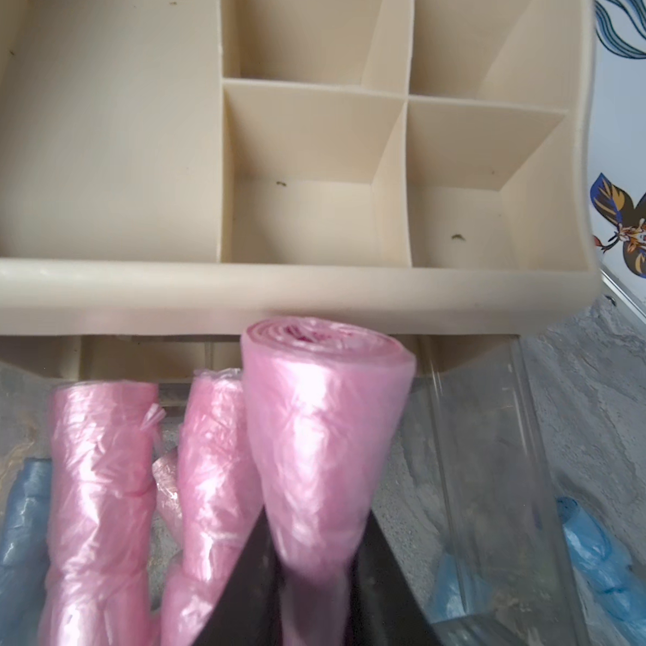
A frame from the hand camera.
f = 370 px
> What about the pink roll at pixel column 320, row 433, within 2.5 cm of the jaw tips?
nope
